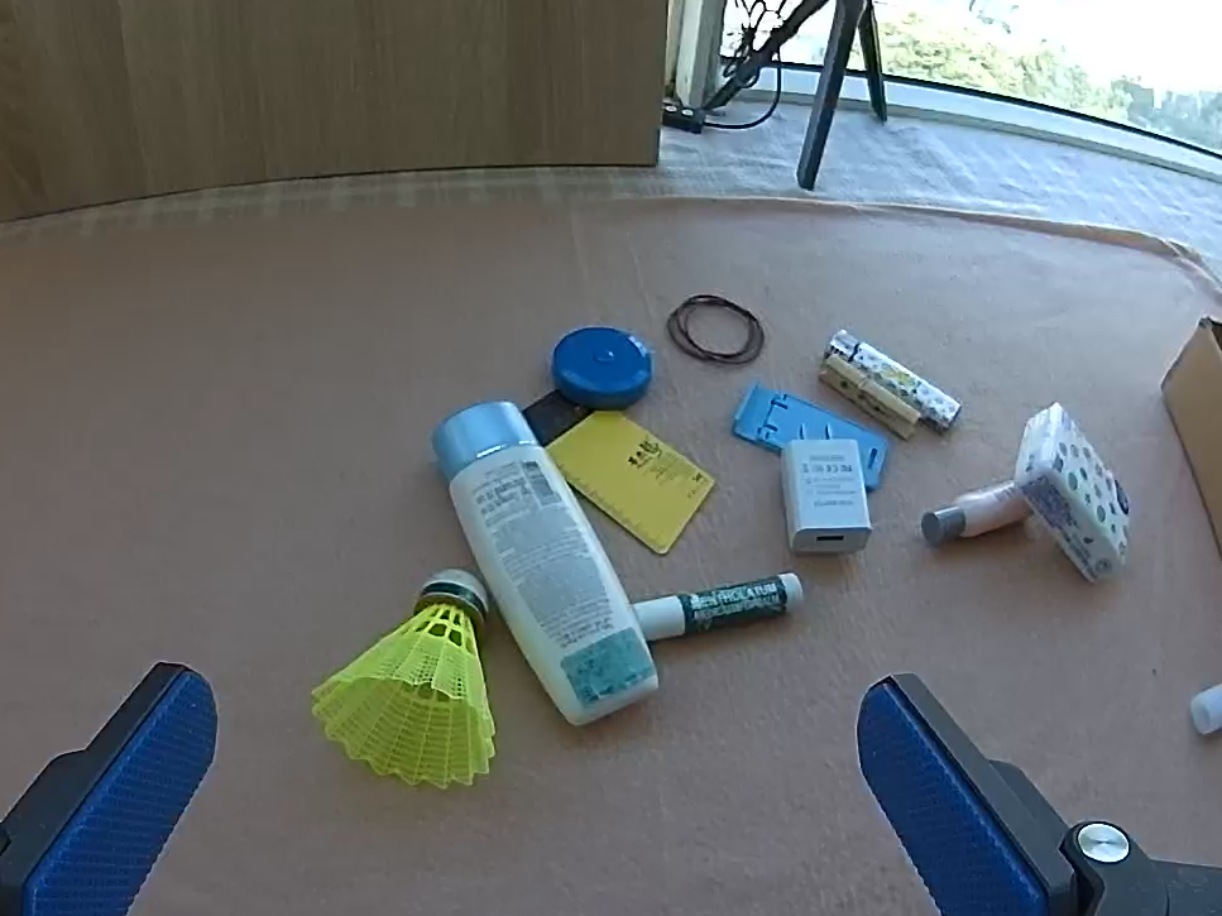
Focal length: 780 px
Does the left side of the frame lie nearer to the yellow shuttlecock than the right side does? yes
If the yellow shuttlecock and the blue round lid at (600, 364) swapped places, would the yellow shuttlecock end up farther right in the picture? yes
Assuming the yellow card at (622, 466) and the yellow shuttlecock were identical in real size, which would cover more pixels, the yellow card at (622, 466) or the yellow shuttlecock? the yellow shuttlecock
